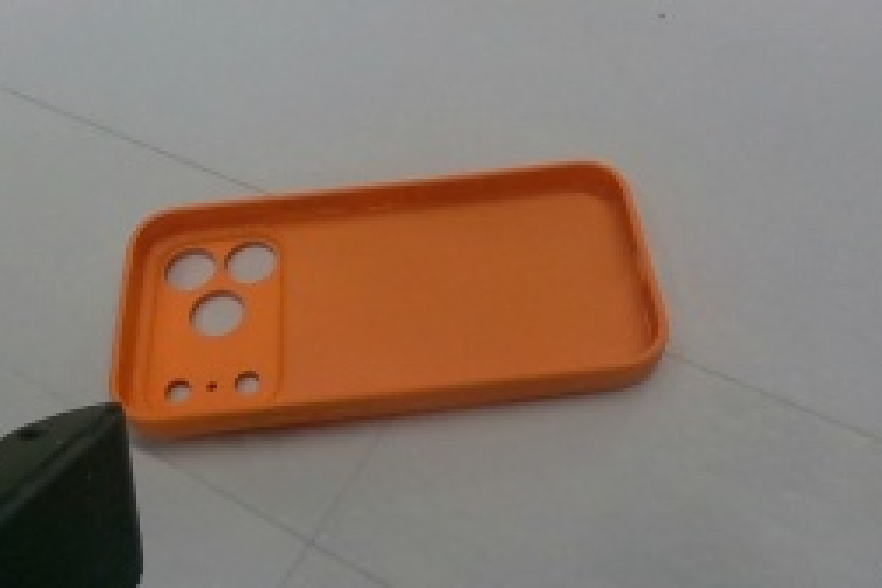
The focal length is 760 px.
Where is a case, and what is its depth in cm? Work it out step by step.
Position in the image: (400, 295)
Edge pixels: (121, 330), (653, 269)
Apparent span = √((653 - 121)² + (330 - 269)²) = 535 px
Physical span ≈ 15.9 cm
Distance from the camera = focal length · physical span / apparent span = 760 · 15.9 / 535 = 22.6 cm
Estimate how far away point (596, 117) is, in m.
0.26
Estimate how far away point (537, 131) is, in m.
0.26
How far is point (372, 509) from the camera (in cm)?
20.1
